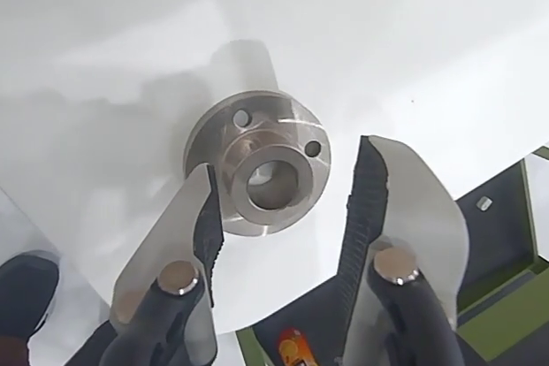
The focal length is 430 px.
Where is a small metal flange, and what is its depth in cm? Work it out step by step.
Position in the image: (266, 147)
Edge pixels: (220, 101), (301, 218)
Span in pixels = sqrt((301 - 220)^2 + (218 - 101)^2) = 142 px
Physical span: about 5.0 cm
Depth = focal length * physical span / span in pixels = 430 * 5.0 / 142 = 15.1 cm
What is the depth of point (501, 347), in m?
0.53
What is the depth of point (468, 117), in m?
0.19
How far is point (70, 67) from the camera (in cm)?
13.8
